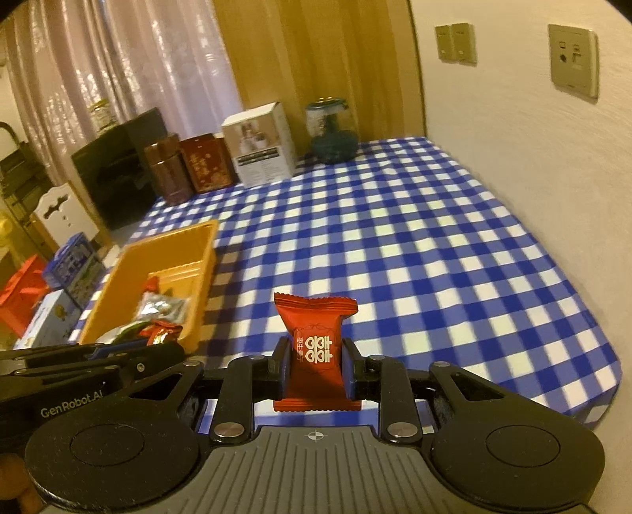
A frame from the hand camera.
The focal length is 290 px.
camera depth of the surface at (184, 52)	118 centimetres
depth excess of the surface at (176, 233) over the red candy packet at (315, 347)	37 centimetres
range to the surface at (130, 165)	85 centimetres
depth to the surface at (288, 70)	65 centimetres
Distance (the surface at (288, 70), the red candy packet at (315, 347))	77 centimetres
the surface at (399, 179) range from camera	60 centimetres
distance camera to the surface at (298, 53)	62 centimetres
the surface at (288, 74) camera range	66 centimetres
